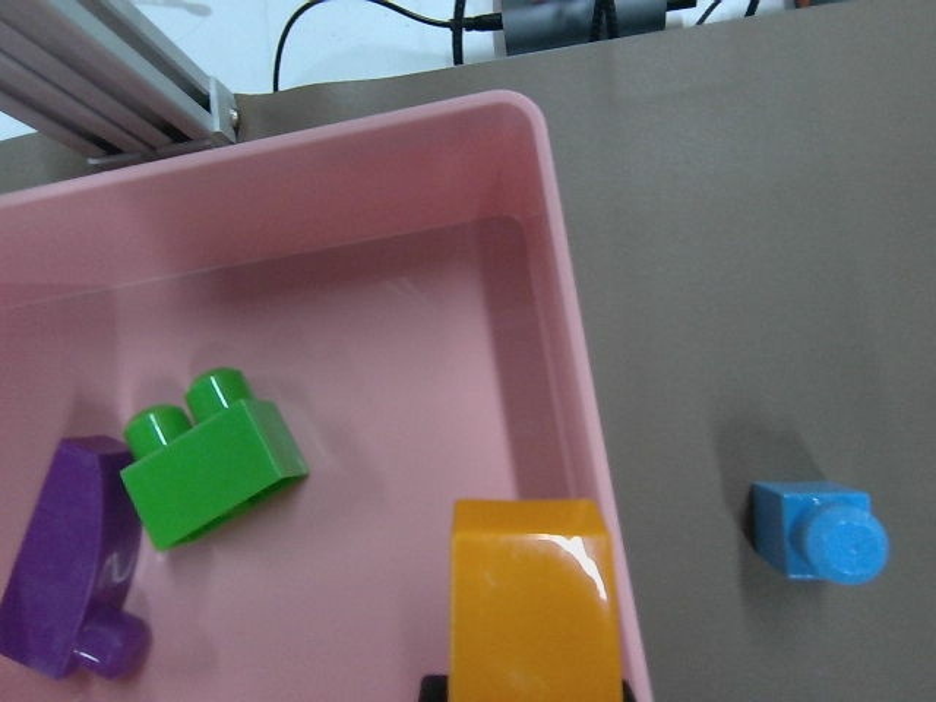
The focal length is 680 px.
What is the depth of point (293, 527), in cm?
30.7
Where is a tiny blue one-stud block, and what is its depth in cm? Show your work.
Location: (819, 534)
Edges: (748, 533), (887, 533)
Apparent size = 887 - 748 = 139 px
True size ≈ 5.4 cm
Distance = focal length · true size / apparent size = 680 · 5.4 / 139 = 26.4 cm
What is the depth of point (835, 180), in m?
0.295
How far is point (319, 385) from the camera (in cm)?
31.2
